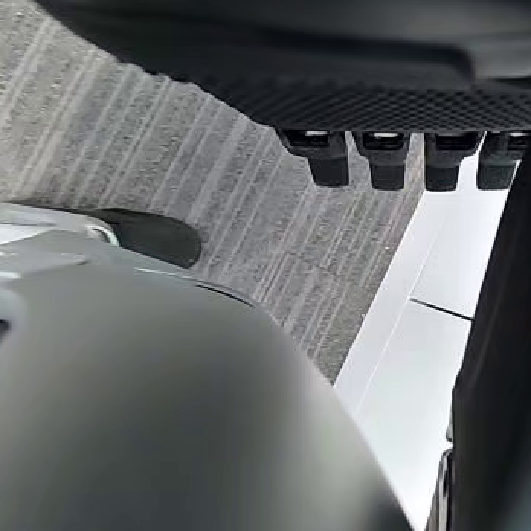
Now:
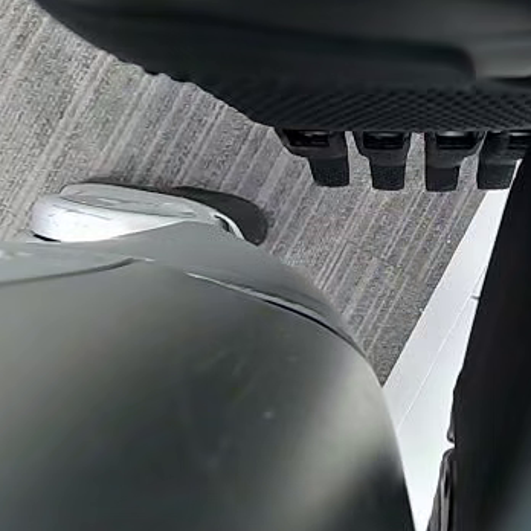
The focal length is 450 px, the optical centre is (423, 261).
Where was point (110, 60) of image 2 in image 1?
[28, 79]
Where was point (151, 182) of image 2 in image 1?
[76, 202]
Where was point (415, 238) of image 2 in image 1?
[353, 246]
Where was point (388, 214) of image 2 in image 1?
[325, 224]
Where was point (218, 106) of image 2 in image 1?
[144, 123]
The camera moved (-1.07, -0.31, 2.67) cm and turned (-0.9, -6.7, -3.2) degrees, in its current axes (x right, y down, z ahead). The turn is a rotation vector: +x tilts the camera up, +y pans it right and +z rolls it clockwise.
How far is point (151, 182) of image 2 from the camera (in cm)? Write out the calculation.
Match in image 1: (76, 202)
Lens distortion: small
Without the rotation = (76, 202) rotated by (0.9, 6.7, 3.2) degrees = (156, 183)
Parallax in x = 156 - 151 = 5 px, too small to triangulate
Depth ~ 50.5 cm
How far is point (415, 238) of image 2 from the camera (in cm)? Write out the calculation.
Match in image 1: (353, 246)
Lens distortion: small
Without the rotation = (353, 246) rotated by (0.9, 6.7, 3.2) degrees = (407, 237)
Parallax in x = 407 - 415 = -8 px, too small to triangulate
Depth ~ 63.3 cm
